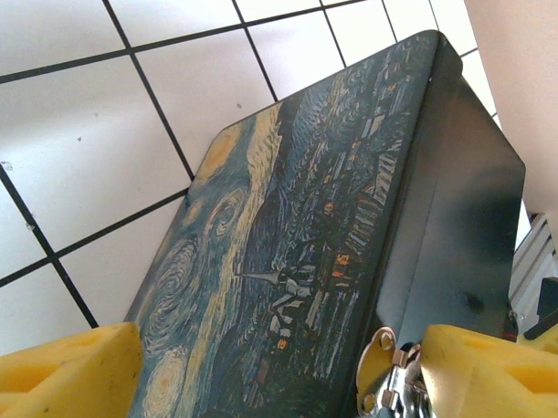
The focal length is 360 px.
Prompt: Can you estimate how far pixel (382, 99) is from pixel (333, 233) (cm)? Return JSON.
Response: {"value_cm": 5.8}

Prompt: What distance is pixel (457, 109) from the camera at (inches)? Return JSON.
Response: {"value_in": 5.4}

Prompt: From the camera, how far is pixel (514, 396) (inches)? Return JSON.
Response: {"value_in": 2.4}

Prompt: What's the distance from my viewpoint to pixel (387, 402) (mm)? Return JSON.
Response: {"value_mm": 85}

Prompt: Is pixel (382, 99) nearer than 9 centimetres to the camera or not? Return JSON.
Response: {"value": false}

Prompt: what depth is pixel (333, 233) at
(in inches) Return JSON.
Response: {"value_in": 4.8}

